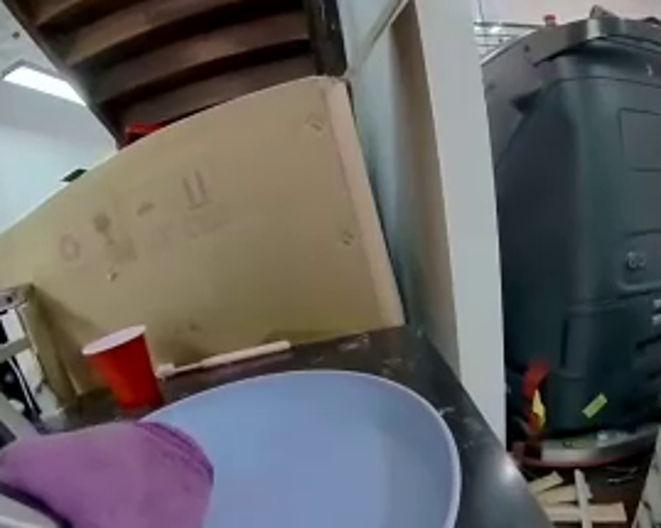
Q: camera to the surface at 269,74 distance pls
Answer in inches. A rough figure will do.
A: 85
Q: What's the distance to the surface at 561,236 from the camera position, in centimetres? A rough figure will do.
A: 71
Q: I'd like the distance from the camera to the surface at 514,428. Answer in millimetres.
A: 792
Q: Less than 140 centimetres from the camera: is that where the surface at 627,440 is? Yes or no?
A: Yes
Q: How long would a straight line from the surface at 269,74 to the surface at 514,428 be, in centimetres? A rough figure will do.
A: 215
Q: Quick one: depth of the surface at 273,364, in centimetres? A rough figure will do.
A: 42
